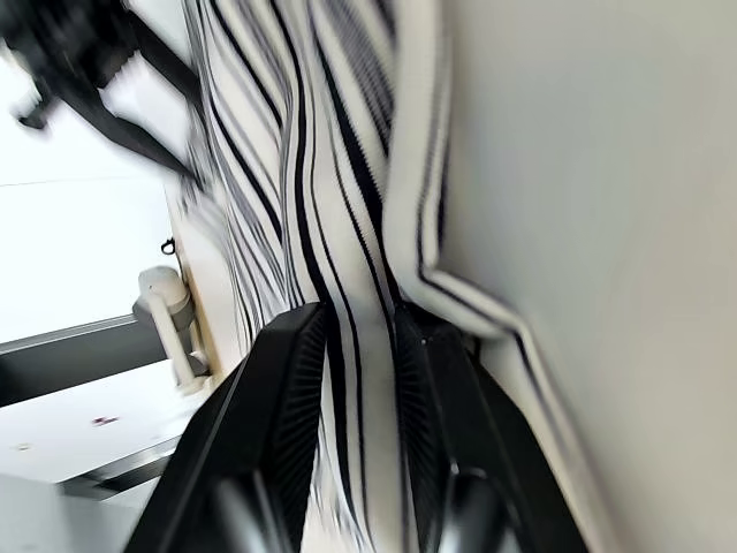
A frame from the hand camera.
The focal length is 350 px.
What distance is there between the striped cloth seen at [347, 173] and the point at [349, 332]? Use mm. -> approx 45mm
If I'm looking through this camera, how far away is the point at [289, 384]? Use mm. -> Roughly 61mm.
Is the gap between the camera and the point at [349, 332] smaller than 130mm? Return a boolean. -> True
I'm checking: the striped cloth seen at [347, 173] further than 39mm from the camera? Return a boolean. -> True
